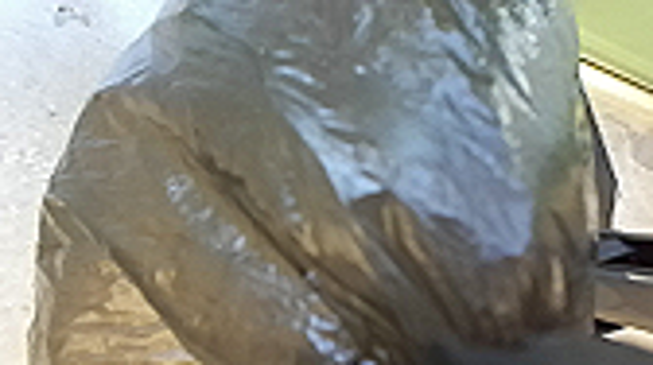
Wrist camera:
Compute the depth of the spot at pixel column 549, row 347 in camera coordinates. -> 2.5 inches
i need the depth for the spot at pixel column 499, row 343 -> 4.6 inches
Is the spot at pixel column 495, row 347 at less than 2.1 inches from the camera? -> nope
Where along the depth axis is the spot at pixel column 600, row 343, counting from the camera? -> 2.6 inches
